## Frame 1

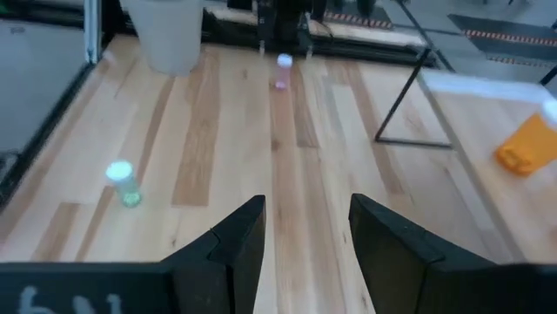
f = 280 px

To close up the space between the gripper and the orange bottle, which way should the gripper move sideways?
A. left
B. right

B. right

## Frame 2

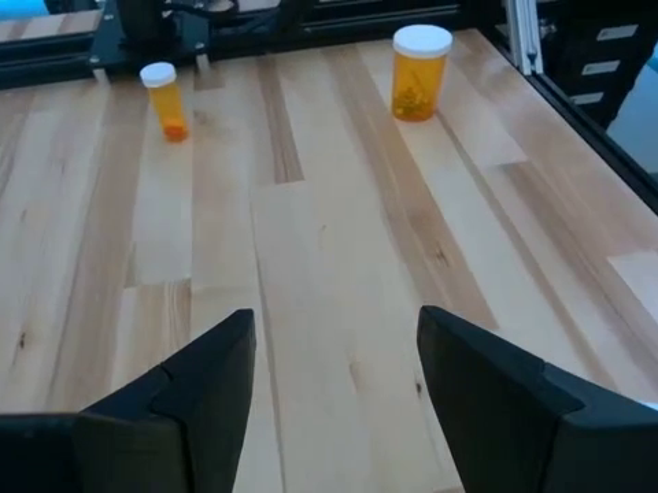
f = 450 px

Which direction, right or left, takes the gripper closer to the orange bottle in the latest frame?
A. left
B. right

A. left

